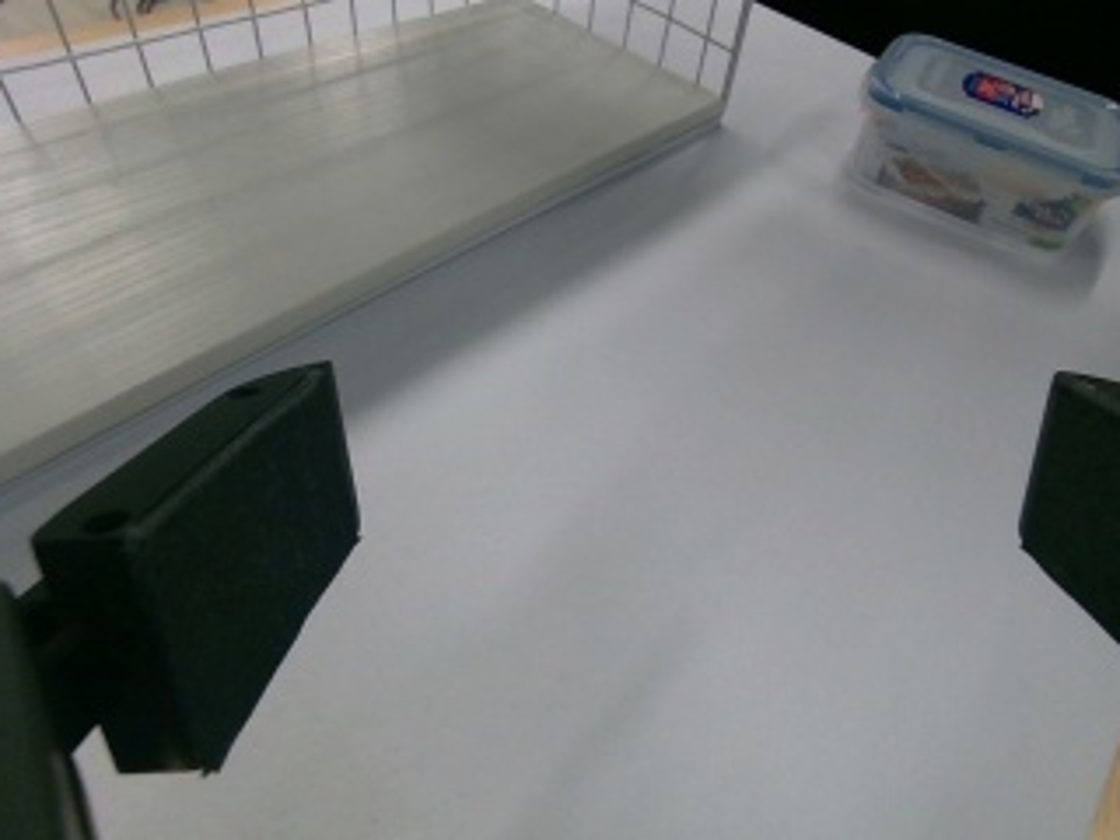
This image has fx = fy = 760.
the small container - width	4.7 inches
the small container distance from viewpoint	13.3 inches
